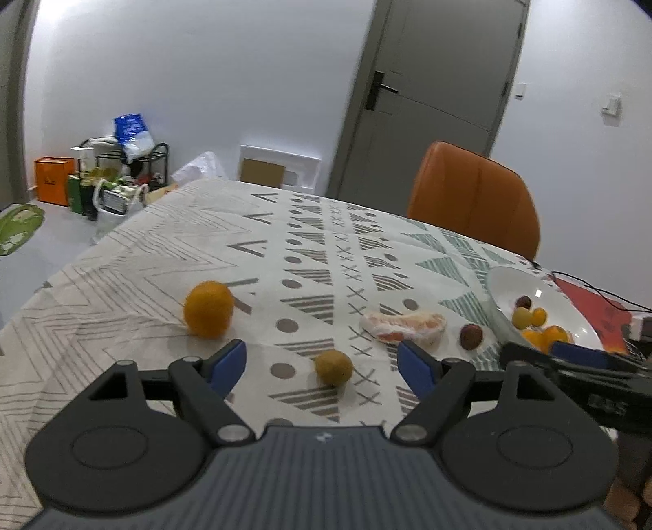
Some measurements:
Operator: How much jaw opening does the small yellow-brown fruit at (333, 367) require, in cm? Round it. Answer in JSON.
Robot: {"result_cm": 3}
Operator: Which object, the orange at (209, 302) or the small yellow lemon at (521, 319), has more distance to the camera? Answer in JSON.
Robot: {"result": "small yellow lemon"}
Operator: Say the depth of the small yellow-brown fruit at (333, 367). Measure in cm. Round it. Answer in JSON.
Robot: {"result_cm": 20}
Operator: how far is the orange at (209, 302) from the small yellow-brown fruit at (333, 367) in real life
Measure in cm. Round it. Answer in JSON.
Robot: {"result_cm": 10}
